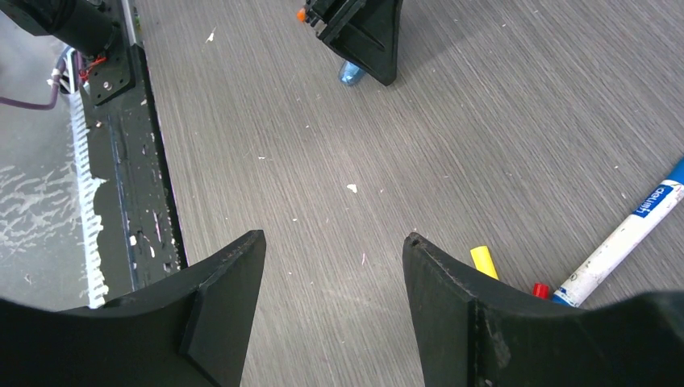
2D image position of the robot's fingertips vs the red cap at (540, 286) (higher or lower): Higher.
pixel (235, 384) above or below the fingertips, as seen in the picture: Below.
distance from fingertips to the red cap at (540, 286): 17.9 cm.
